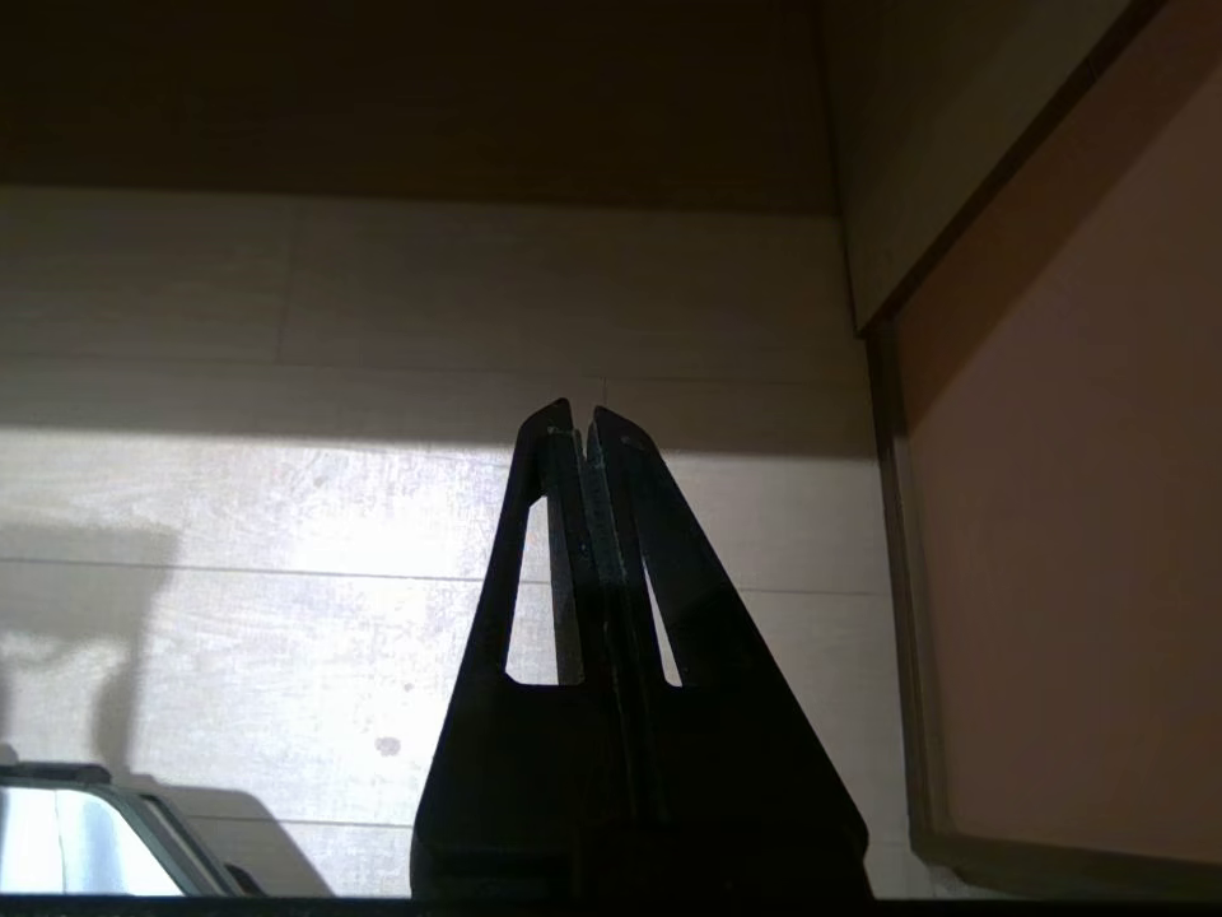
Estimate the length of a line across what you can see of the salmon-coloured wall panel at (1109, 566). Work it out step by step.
True size ~ 44.6 cm
Edge pixels: (1109, 70), (1109, 851)
Apparent size = 851 - 70 = 781 px
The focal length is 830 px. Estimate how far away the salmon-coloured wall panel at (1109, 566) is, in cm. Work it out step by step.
Distance from the camera = focal length * true size / apparent size = 830 * 44.6 / 781 = 47.4 cm
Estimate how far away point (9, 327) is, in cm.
77.4
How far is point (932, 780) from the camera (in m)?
0.620
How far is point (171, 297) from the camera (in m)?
0.789
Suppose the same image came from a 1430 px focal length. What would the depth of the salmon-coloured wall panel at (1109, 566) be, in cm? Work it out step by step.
Distance from the camera = focal length * true size / apparent size = 1430 * 44.6 / 781 = 81.7 cm
